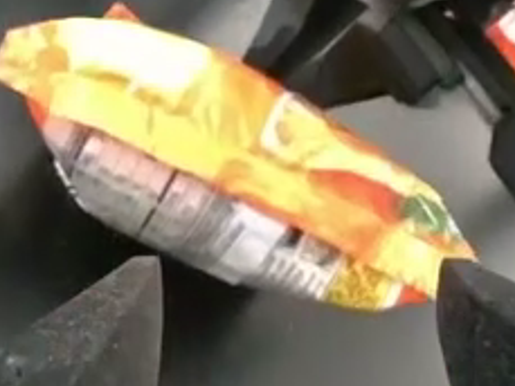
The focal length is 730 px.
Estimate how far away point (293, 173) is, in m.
0.162
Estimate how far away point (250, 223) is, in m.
0.167
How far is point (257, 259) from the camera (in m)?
0.173
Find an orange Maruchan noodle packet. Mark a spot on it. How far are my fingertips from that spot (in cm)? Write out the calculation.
Where the fingertips would meet: at (303, 288), depth ~ 11.0 cm
Orange Maruchan noodle packet: at (208, 164), depth ~ 15.7 cm
Forward = object depth - fingertip depth = 15.7 - 11.0 = 4.7 cm
Right of the fingertips ~ -1.6 cm
Down from the fingertips ~ -1.8 cm
Distance = sqrt(forward**2 + right**2 + down**2) = sqrt(4.7**2 + (-1.6)**2 + (-1.8)**2) = 5.3 cm
